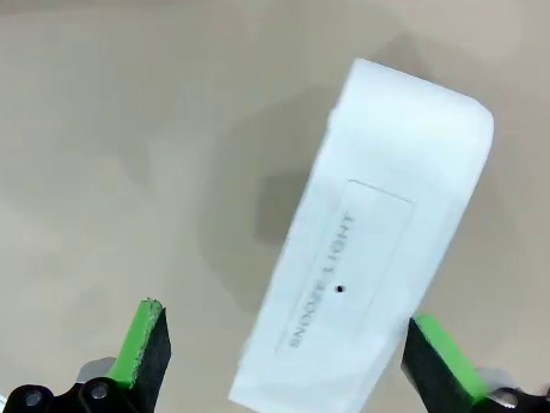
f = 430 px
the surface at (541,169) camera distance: 18.4 centimetres
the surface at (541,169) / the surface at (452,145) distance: 10.3 centimetres
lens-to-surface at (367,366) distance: 13.7 centimetres
